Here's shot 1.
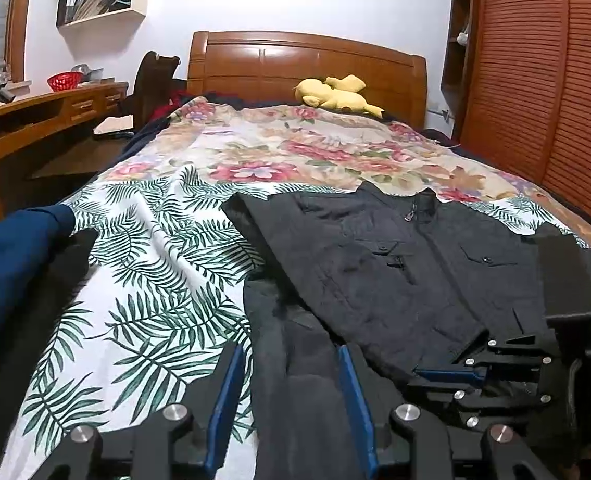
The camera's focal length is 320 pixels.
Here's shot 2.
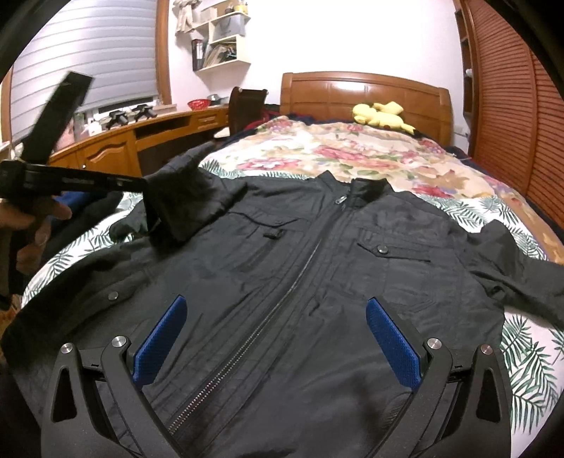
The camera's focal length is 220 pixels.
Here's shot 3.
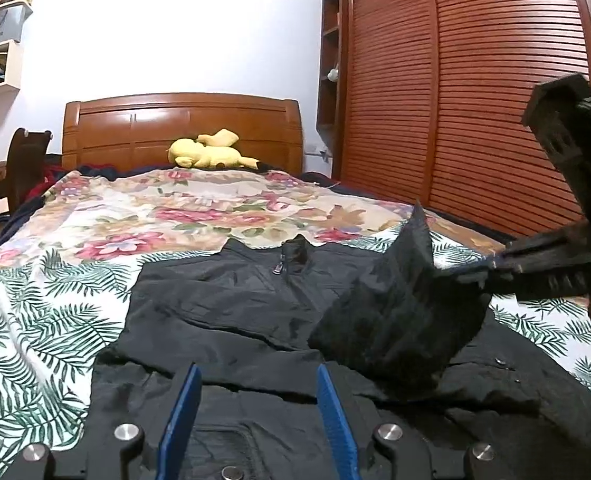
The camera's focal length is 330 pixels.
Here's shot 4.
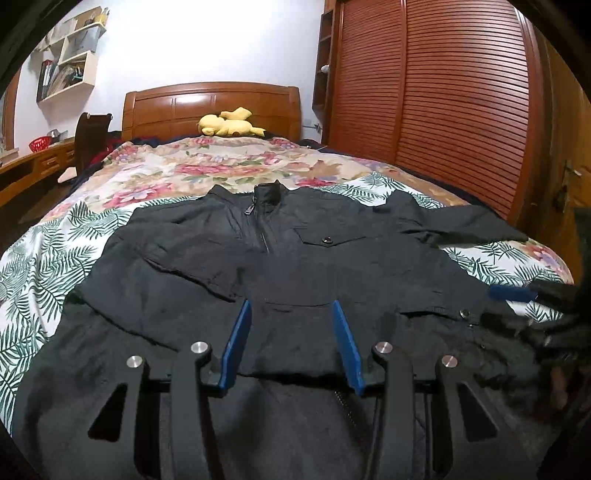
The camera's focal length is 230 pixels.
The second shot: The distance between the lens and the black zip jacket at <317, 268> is 25.4 cm.
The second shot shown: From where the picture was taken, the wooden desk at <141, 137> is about 107.4 cm away.
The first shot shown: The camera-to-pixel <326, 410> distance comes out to 18.2 cm.
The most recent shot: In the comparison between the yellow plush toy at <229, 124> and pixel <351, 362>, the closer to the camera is pixel <351, 362>.
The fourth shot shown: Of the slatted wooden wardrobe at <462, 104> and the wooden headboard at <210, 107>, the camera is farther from the wooden headboard.
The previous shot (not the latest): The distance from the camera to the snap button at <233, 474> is 16.0 cm.
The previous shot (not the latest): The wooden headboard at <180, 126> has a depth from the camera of 172.3 cm.
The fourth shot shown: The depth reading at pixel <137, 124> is 122.1 cm.
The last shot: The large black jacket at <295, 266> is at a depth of 27.4 cm.
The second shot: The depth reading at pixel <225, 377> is 13.3 cm.
